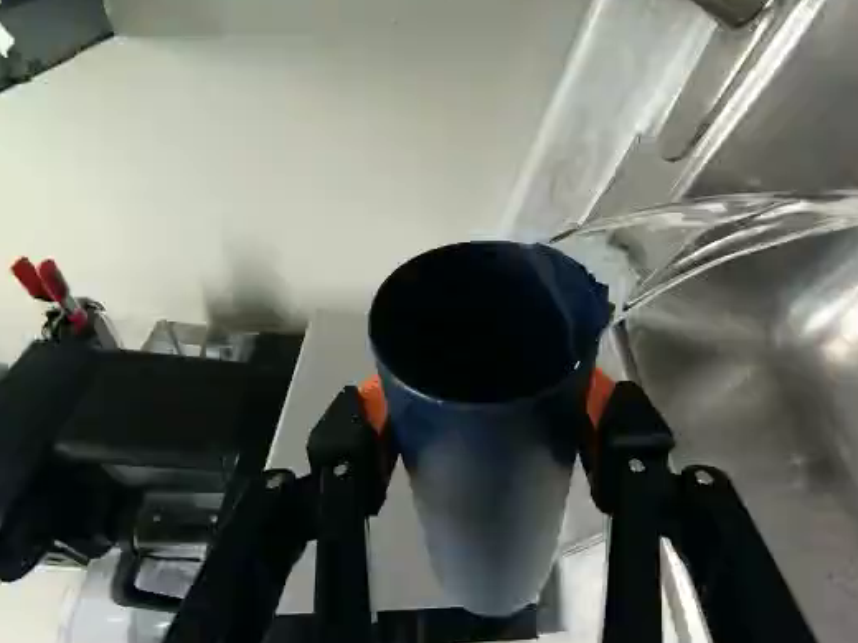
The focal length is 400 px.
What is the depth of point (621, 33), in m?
0.365
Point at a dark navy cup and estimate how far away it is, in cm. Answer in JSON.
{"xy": [487, 330], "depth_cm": 18.5}
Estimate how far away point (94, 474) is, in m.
0.460
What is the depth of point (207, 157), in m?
0.460
